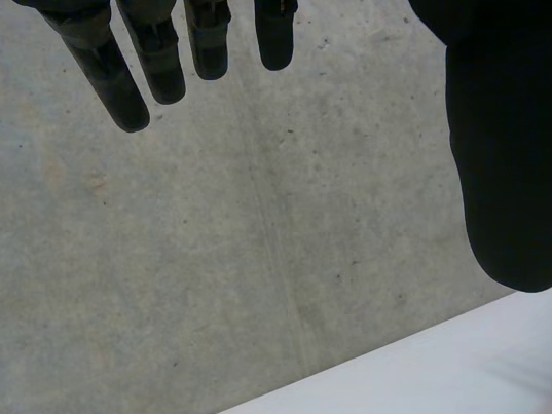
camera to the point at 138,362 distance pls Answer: Looks like 0.626 m.
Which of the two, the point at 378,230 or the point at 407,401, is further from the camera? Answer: the point at 378,230
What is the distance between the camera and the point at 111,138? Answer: Its depth is about 0.631 m.
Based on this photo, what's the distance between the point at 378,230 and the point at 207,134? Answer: ~0.357 m
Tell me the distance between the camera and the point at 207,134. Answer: Looks like 0.672 m.
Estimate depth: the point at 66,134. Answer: About 0.613 m from the camera.
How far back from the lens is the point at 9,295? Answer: About 0.584 m.
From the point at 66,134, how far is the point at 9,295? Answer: Close to 0.248 m.
